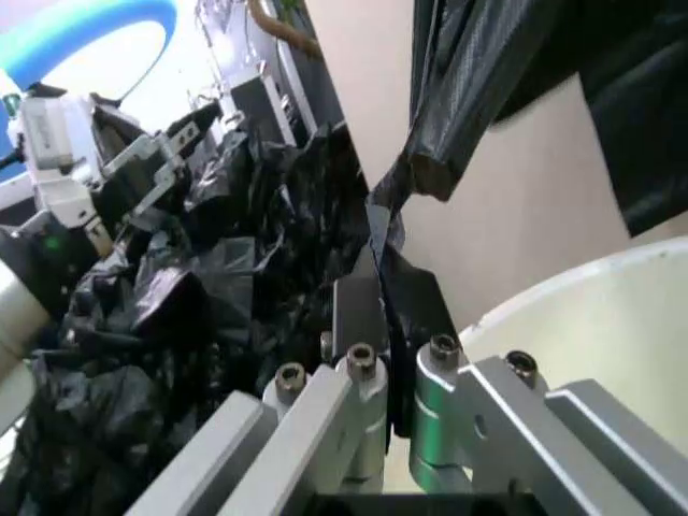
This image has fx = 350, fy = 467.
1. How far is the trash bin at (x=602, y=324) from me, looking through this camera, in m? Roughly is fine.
approximately 0.25m
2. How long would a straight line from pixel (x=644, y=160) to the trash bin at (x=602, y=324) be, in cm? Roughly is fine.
approximately 16cm
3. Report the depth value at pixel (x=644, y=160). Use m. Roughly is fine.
approximately 0.33m
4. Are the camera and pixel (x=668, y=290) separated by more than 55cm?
no
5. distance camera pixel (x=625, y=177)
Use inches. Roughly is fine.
approximately 13in
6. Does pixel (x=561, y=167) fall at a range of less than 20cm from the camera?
no
